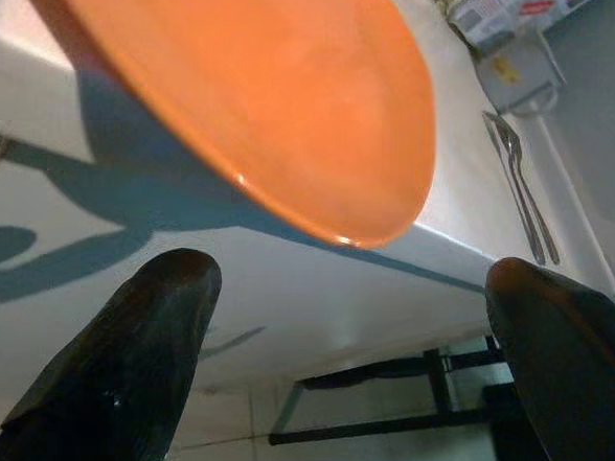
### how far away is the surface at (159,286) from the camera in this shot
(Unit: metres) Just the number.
0.077

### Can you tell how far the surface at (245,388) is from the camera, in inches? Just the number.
35.2

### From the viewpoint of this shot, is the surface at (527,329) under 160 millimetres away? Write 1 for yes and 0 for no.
1

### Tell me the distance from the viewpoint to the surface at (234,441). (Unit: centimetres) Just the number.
87.7

